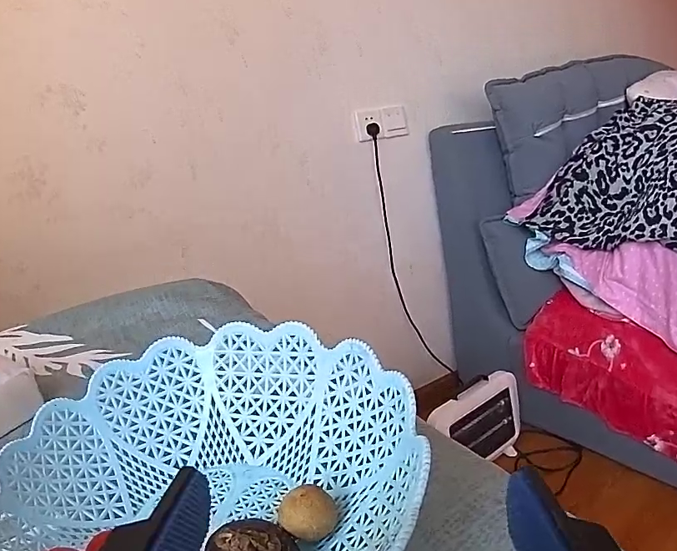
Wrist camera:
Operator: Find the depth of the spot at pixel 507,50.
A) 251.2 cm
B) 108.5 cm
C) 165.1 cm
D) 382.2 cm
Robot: C
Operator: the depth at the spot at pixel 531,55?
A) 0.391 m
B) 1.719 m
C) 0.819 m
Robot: B
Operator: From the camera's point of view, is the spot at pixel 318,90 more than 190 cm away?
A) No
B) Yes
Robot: A
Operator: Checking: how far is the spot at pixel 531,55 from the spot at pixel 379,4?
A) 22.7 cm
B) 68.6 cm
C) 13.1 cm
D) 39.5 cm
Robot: B
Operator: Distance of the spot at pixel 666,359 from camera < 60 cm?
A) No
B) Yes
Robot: A
